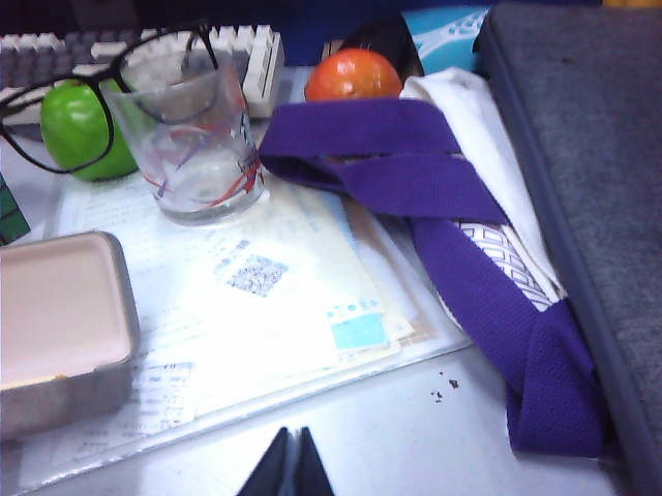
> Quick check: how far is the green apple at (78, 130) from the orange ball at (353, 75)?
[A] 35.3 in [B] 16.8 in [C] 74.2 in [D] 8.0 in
[D] 8.0 in
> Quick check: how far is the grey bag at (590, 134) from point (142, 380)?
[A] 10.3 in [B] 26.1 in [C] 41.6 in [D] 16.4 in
[A] 10.3 in
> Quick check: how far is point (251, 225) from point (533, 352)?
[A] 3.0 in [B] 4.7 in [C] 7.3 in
[C] 7.3 in
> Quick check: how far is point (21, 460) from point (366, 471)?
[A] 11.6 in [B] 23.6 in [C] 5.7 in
[C] 5.7 in
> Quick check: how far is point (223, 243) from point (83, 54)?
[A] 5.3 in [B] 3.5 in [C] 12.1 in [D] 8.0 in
[C] 12.1 in
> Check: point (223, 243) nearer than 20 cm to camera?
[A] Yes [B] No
[B] No
